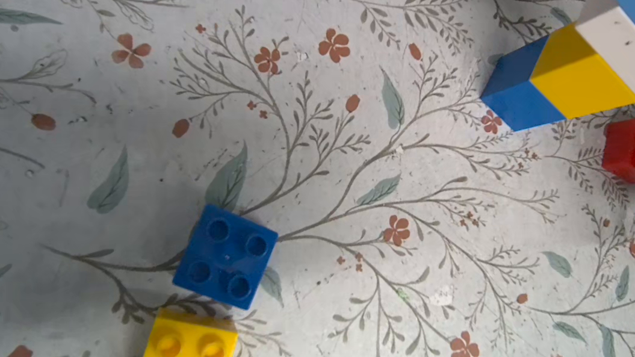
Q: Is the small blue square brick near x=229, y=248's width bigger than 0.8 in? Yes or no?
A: yes
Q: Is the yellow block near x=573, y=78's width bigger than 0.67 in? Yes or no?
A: yes
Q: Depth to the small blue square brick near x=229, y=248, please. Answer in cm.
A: approximately 16.3 cm
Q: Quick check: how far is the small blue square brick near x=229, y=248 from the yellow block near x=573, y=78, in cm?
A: approximately 17.0 cm
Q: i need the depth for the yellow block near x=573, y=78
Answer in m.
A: approximately 0.190 m
